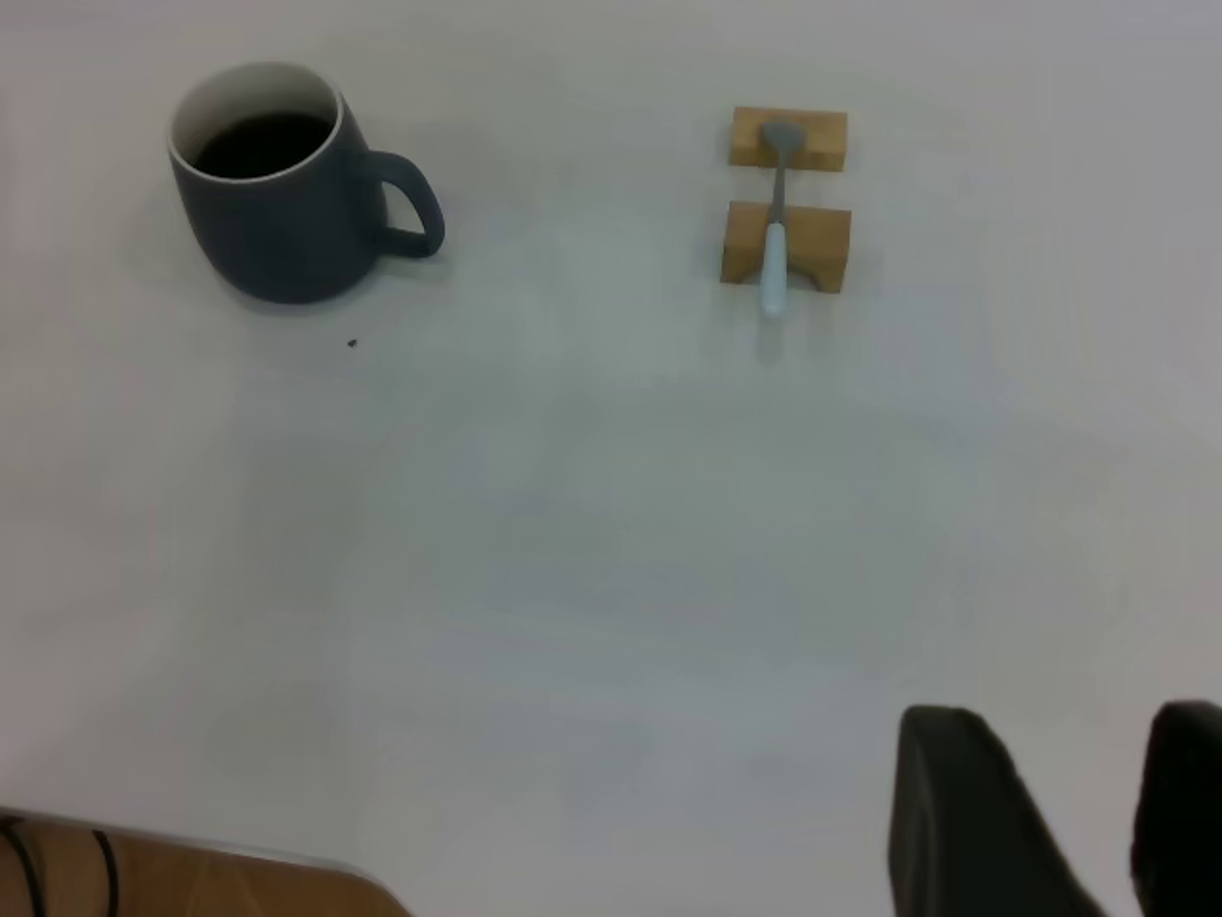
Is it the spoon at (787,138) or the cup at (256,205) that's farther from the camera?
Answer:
It's the spoon.
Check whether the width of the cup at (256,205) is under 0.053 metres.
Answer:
no
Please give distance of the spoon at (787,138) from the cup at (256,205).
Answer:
About 27.7 centimetres.
